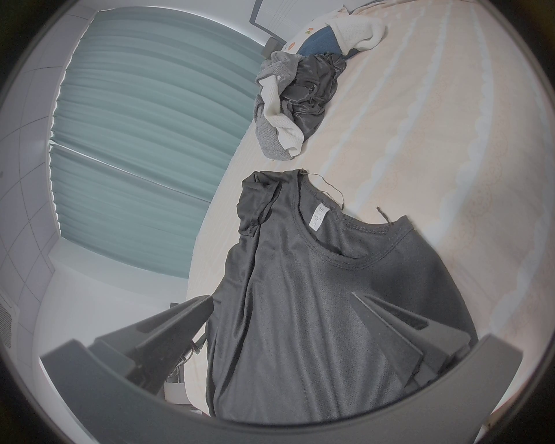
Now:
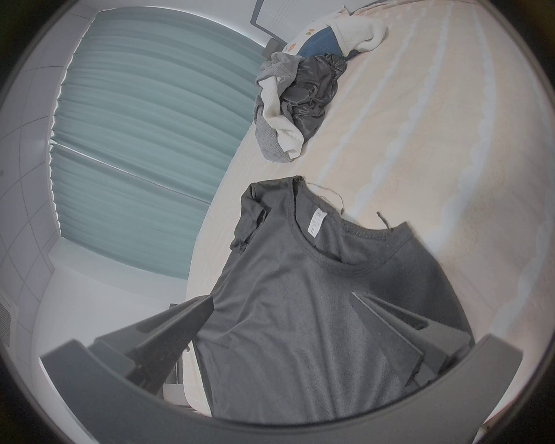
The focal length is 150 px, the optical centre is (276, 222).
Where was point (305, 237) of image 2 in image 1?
[307, 229]
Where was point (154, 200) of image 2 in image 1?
[154, 199]
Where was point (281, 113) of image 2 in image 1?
[281, 111]
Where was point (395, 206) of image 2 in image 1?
[395, 201]
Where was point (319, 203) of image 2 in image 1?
[322, 198]
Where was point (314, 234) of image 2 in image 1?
[315, 228]
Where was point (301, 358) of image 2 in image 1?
[304, 352]
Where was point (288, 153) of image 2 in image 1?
[288, 150]
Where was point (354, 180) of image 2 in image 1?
[354, 176]
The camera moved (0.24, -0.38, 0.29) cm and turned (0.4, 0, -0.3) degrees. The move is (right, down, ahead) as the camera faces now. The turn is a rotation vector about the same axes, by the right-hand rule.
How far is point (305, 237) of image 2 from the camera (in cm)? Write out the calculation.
Match in image 1: (307, 229)
Lens distortion: small
Without the rotation = (307, 229) rotated by (-0.4, 0, 0.3) degrees = (307, 230)
Shift in y = 230 − 237 = -7 px, too small to triangulate
Depth ≈ 18.5 cm
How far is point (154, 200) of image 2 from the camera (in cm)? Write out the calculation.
Match in image 1: (154, 199)
Lens distortion: too large to triangulate
Depth ≈ 144.1 cm
